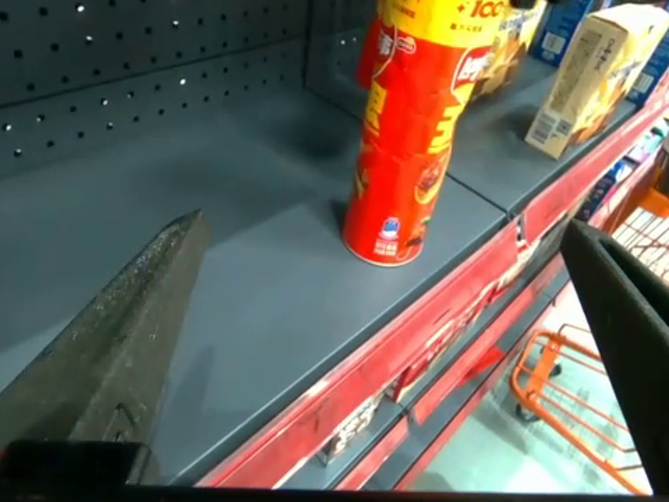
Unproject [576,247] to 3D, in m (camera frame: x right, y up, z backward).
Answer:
(0.063, 0.001, -0.116)

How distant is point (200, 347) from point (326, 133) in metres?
0.278

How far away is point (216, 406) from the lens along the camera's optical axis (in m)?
0.251

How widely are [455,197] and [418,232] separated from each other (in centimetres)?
11.5

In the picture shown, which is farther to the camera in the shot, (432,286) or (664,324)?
(432,286)

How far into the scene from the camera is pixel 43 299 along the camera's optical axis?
0.286 m

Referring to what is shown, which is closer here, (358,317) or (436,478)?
(358,317)

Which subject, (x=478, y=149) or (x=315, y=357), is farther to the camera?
(x=478, y=149)

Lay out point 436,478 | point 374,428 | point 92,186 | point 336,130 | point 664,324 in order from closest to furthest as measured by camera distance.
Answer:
point 664,324
point 92,186
point 336,130
point 374,428
point 436,478

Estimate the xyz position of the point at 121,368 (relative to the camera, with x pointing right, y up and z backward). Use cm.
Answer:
(-3.7, -2.1, -8.0)

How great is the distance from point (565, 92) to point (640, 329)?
0.464 metres

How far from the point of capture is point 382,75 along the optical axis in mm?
259

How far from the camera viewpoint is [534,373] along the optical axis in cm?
140.8

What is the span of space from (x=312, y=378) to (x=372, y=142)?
15.0 cm

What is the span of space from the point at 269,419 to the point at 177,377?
5.8 cm

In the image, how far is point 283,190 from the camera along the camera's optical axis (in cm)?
39.5

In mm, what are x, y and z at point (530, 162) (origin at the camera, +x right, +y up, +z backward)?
(218, 99, -501)

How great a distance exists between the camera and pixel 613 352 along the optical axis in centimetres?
9.8

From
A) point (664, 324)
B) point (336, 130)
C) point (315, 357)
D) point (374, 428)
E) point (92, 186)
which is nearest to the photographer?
point (664, 324)

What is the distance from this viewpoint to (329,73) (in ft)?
1.852

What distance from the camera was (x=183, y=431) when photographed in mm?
239

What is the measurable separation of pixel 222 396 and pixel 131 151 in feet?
0.839

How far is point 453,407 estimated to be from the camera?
1.159 m
